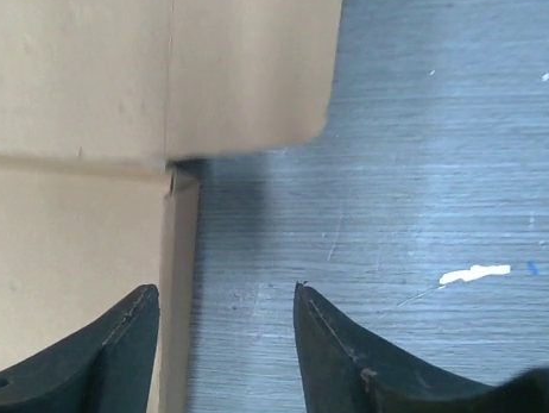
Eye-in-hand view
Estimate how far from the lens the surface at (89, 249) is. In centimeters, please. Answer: About 23.6 cm.
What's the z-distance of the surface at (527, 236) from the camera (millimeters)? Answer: Close to 228 mm.
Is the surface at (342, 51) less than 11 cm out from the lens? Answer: no
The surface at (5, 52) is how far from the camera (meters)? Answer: About 0.166 m from the camera.
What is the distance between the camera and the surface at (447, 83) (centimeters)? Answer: It's roughly 22.1 cm from the lens.
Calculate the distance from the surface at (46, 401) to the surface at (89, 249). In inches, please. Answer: Best guess: 7.5 in.
